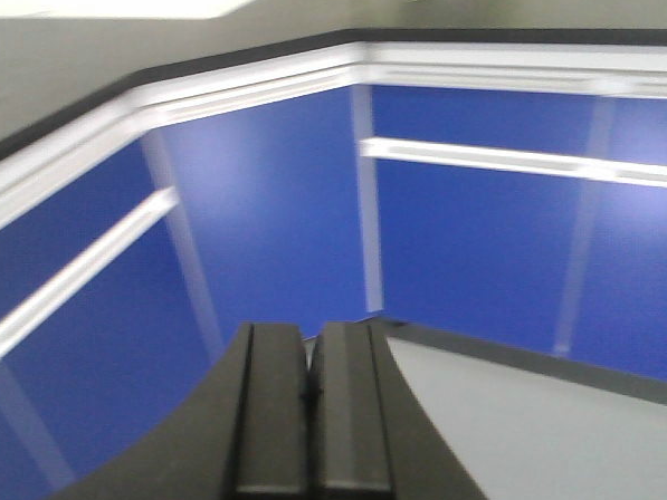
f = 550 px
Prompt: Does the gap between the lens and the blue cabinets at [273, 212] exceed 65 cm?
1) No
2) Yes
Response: 2

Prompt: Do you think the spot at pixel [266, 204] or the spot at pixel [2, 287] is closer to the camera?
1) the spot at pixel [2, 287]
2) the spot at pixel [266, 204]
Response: 1

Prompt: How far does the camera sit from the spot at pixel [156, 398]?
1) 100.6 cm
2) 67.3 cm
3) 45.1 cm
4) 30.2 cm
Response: 1

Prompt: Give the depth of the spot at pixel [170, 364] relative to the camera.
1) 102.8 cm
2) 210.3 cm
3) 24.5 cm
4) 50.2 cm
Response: 1

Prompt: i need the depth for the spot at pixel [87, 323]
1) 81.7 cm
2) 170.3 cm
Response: 1

